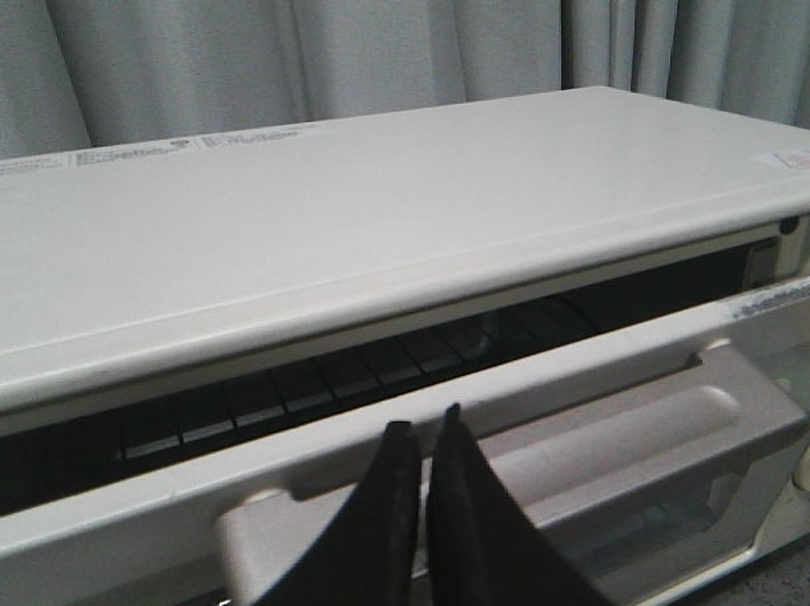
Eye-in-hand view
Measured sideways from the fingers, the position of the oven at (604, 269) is 5.5 cm right.
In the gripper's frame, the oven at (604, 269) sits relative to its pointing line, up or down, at 0.9 cm up.
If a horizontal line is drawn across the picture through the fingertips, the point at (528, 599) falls below it.
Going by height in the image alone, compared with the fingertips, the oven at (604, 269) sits higher.
